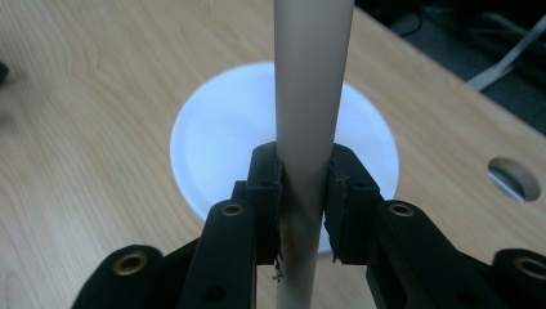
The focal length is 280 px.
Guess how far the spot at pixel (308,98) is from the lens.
Around 7.4 centimeters.
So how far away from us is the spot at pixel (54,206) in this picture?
Around 21.4 centimeters.
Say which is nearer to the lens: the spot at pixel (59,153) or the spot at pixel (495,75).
The spot at pixel (59,153).
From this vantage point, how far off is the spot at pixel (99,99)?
Around 27.4 centimeters.
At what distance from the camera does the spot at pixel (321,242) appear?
Around 21.0 centimeters.
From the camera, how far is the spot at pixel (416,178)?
Around 26.1 centimeters.
